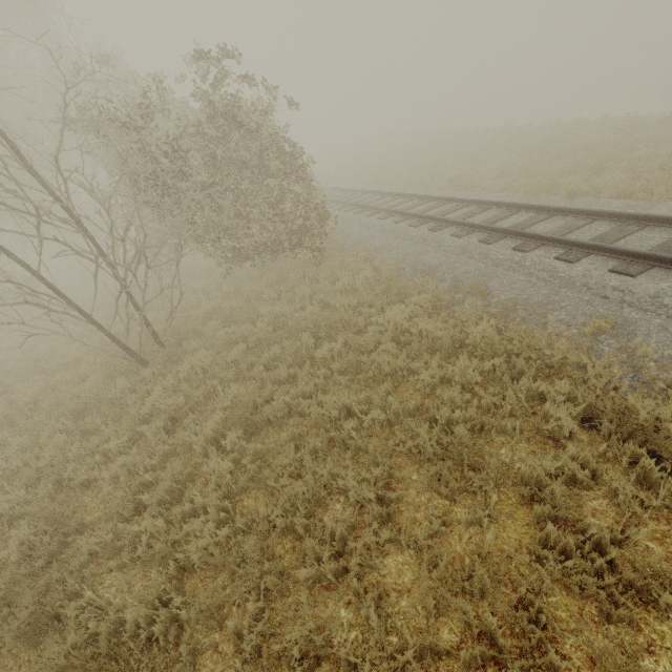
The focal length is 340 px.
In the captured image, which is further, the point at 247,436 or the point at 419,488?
the point at 247,436

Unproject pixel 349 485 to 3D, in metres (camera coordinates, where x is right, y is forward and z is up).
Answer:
(0.14, 3.62, -1.61)

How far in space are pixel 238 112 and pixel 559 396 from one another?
9.46 metres

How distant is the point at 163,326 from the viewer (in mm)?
9805

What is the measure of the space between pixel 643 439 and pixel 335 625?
12.3 ft

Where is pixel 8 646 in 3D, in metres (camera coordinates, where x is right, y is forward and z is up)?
(-3.41, 3.50, -3.23)

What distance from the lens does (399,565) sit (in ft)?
11.4

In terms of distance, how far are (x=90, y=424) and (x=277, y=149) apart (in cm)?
817

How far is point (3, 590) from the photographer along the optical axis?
3.86 m

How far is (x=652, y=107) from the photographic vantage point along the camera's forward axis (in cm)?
2047

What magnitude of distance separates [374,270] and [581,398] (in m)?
6.29

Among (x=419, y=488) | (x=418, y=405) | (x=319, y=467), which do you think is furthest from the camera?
(x=418, y=405)

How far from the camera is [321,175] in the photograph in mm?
29812

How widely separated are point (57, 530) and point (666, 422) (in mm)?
7689

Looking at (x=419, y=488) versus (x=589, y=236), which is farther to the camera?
(x=589, y=236)

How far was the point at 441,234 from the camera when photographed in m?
9.19

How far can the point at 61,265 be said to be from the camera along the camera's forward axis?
80.0 ft

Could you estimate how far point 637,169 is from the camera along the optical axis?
1010 cm

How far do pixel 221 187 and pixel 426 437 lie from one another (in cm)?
735

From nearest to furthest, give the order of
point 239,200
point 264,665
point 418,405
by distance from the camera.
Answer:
point 264,665 → point 418,405 → point 239,200

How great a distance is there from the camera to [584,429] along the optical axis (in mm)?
4203

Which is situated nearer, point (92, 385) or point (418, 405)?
point (418, 405)

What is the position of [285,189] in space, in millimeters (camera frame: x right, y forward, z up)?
(-1507, 9945, 4336)
